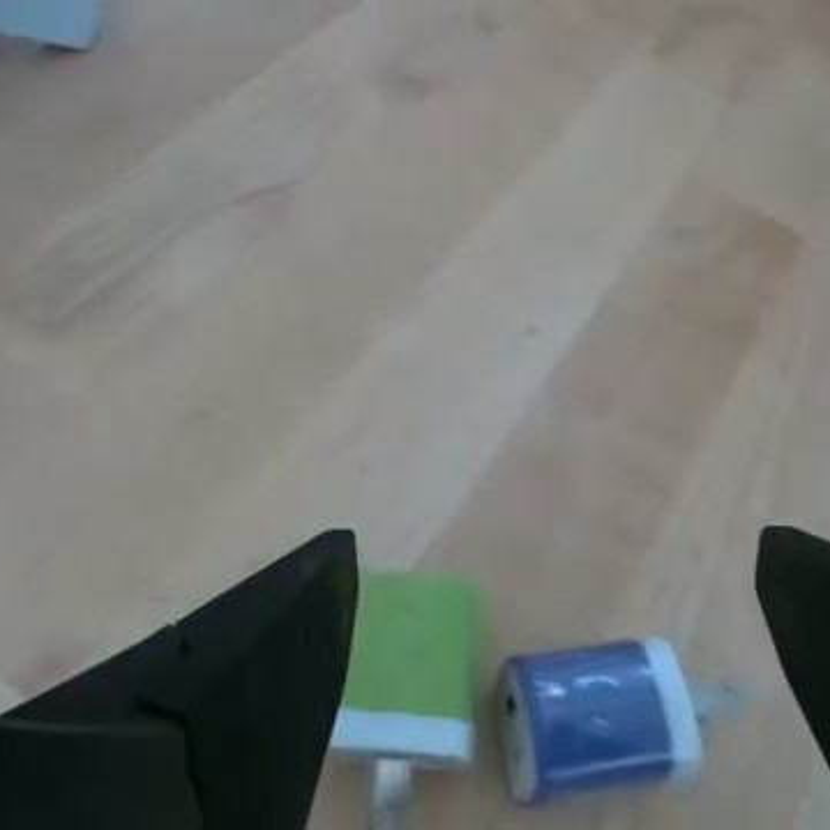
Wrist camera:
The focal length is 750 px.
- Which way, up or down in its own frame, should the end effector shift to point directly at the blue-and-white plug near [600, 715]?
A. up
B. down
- B
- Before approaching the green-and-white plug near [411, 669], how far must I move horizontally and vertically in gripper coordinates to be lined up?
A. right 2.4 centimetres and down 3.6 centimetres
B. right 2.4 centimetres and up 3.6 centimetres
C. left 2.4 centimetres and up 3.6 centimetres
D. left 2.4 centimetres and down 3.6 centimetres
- D
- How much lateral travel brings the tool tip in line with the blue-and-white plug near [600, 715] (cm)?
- right 1.2 centimetres
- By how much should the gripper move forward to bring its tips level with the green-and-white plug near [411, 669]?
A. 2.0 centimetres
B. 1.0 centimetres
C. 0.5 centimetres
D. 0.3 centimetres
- A
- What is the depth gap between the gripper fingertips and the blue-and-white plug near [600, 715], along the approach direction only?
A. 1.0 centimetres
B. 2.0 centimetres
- B
